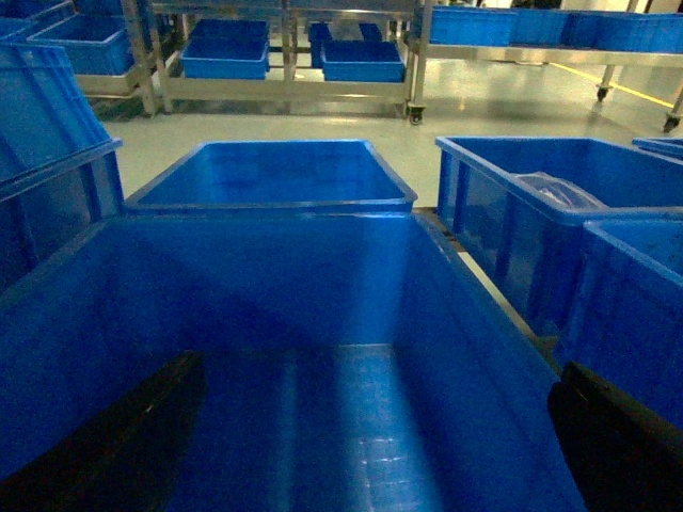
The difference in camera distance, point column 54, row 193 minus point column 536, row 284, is 10cm.
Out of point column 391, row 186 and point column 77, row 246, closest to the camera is point column 77, row 246.
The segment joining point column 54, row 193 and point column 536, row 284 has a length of 68cm.
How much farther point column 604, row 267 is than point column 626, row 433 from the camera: 33cm.
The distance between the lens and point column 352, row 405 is 42cm.
